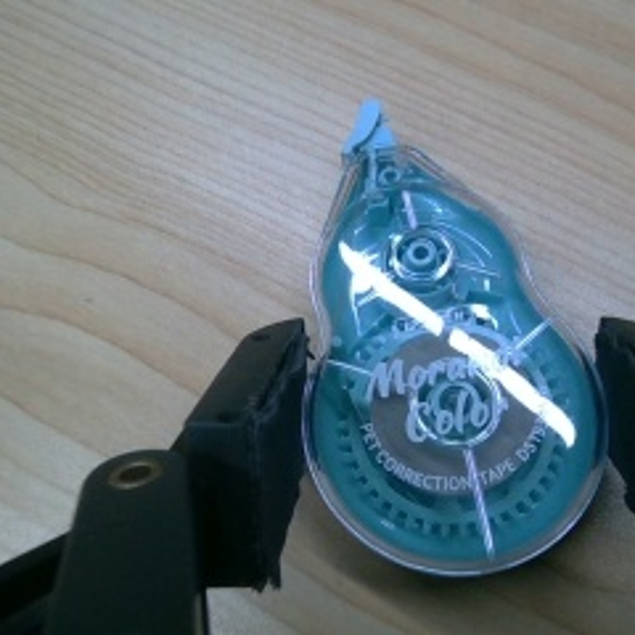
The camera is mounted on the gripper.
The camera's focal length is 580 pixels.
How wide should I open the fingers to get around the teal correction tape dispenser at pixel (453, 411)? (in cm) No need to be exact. About 4 cm, judging by the image.
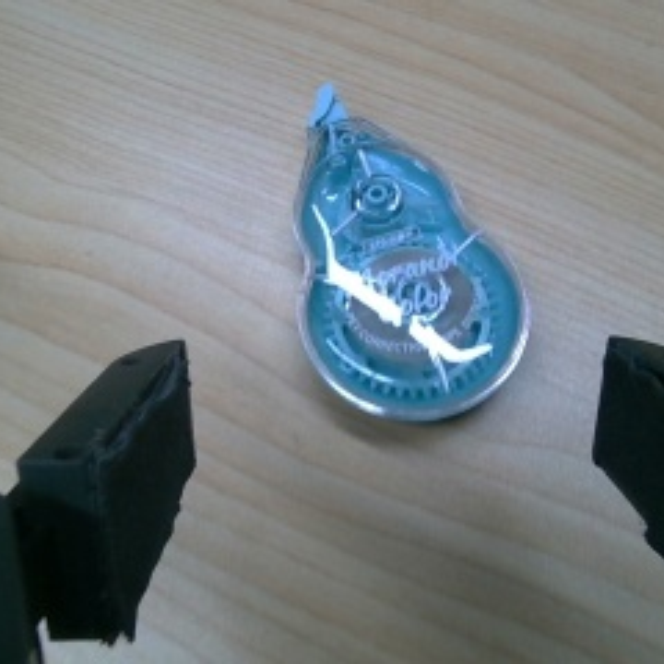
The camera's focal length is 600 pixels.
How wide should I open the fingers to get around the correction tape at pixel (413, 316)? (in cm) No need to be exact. About 5 cm, judging by the image.
